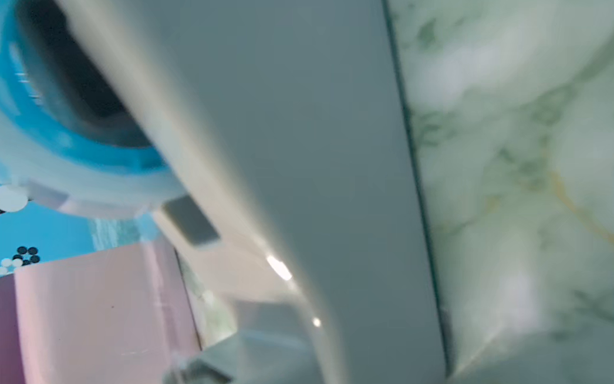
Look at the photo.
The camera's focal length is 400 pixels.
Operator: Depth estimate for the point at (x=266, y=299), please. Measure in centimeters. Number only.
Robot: 7
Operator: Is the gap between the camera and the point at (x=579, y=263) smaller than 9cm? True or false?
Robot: True
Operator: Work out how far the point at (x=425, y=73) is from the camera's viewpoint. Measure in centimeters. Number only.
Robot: 7
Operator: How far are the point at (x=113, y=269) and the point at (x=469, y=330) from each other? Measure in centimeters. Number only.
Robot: 21
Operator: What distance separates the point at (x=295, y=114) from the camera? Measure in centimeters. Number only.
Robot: 6
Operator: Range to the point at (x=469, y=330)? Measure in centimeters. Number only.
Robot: 7
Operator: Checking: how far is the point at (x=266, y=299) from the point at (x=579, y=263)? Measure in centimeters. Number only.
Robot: 5
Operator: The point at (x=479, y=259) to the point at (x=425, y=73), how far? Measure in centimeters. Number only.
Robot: 3
